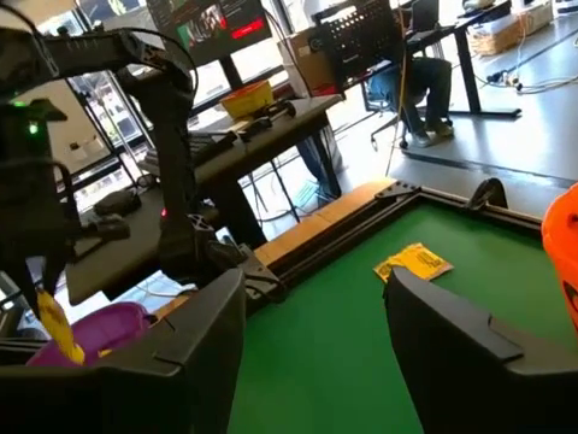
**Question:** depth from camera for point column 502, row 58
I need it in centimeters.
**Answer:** approximately 421.3 cm

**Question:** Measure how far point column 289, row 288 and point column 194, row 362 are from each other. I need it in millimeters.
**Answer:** approximately 560 mm

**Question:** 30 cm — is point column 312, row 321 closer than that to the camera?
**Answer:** no

